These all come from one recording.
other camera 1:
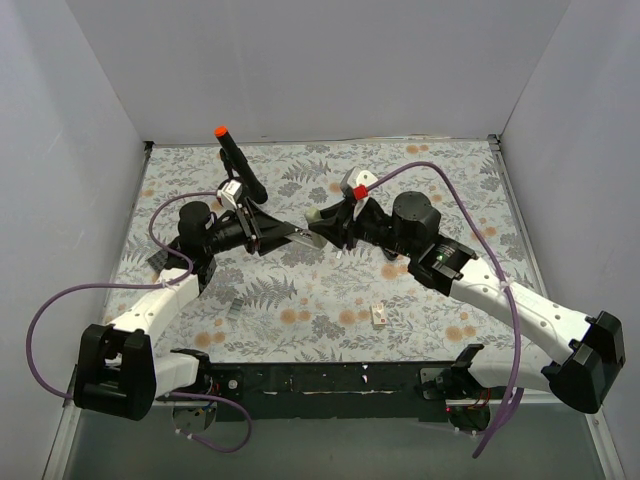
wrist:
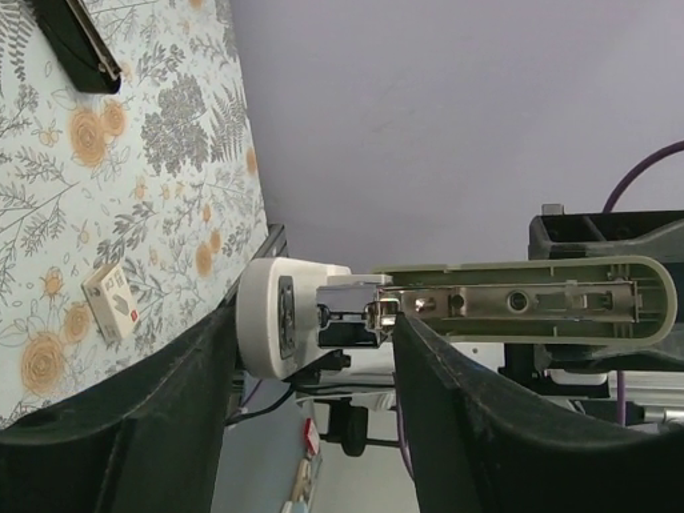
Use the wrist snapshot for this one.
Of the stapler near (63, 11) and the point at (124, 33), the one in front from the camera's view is the stapler near (63, 11).
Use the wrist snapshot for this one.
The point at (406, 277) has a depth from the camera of 19 cm.
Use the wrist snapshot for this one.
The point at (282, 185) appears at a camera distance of 84 cm.
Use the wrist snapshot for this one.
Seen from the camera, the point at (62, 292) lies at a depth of 36 cm.
